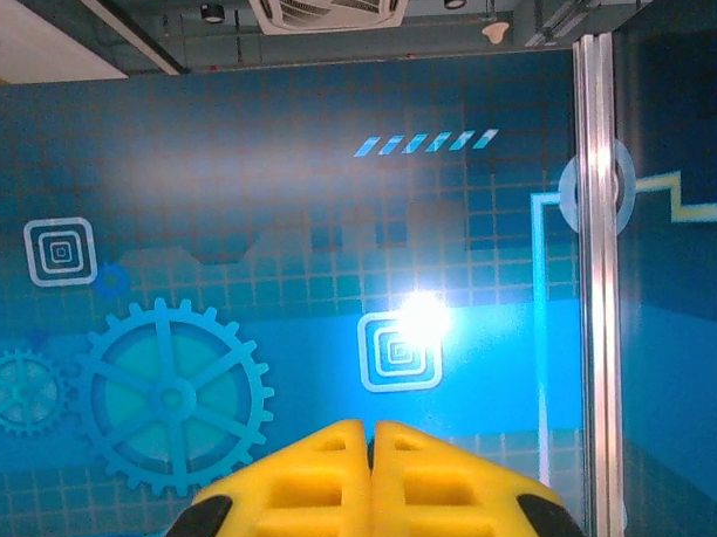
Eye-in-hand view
**how far away is the point at [673, 497] from the camera in this shot
Report lengths in centimetres. Format: JSON**
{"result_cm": 52.1}

**Say the depth of the point at [409, 28]. Report lengths in centimetres. Format: JSON**
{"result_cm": 376.1}

**Measure how much further back the point at [226, 43] is relative to the point at [342, 140]. Report lengths in centimetres. Format: JSON**
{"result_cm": 317.3}

**Tell me the distance between the point at [226, 43] and the point at [673, 497]. Report lengths in centimetres. Format: JSON**
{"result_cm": 415.8}

**What's the z-distance of the point at [511, 335] from the camera (centimetres)? Format: JSON**
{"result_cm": 64.2}

**How far is it from the point at [511, 335] over to the point at [541, 296] (centimetres)? Format: JSON**
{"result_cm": 6.9}

